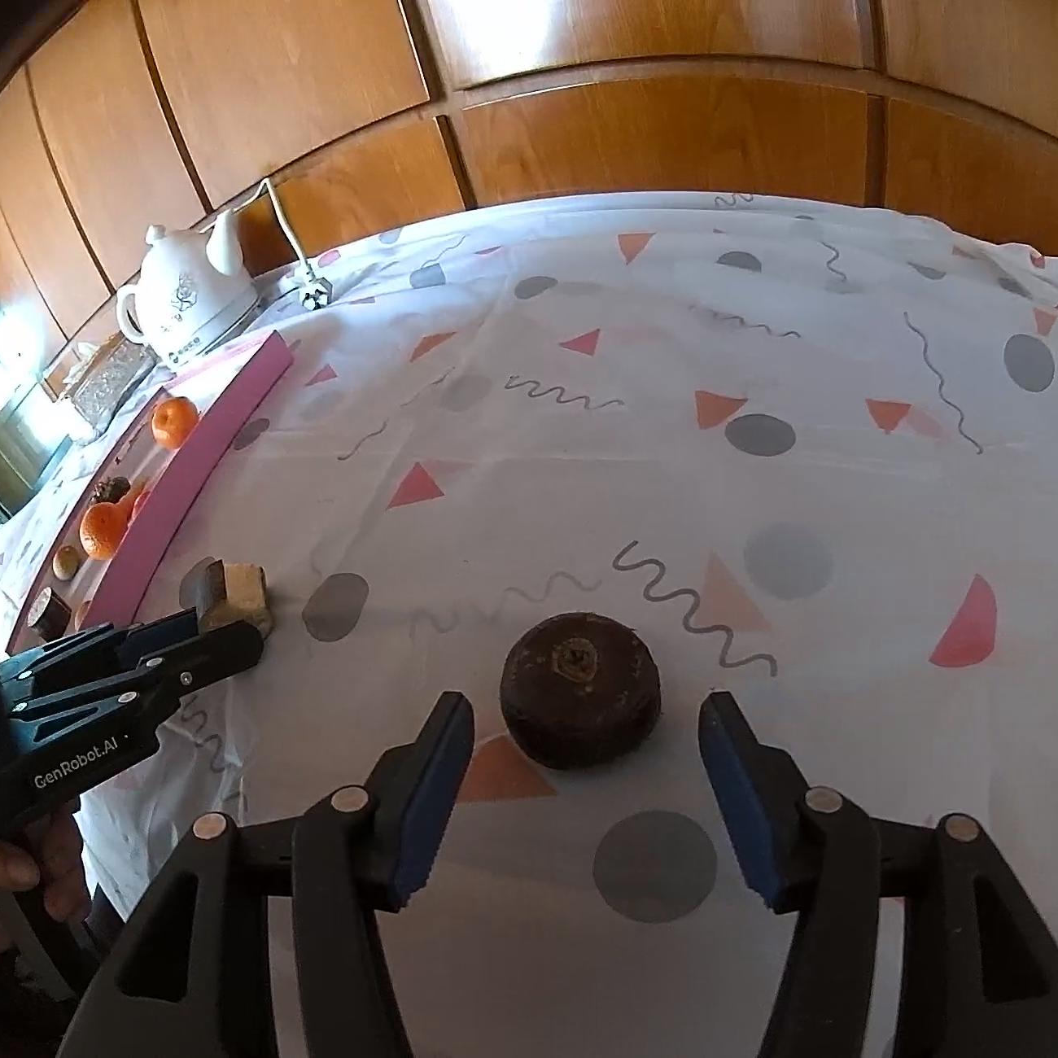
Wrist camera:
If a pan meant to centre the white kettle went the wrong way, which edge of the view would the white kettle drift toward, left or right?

Left.

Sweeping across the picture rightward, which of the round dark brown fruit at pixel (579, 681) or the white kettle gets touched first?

The white kettle.

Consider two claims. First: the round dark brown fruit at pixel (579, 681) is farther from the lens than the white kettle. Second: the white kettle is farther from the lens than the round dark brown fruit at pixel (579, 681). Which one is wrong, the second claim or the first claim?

The first claim.

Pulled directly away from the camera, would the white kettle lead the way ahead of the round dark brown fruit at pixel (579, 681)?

Yes.

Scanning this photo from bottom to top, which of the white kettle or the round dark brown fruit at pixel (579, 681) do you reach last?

The white kettle.

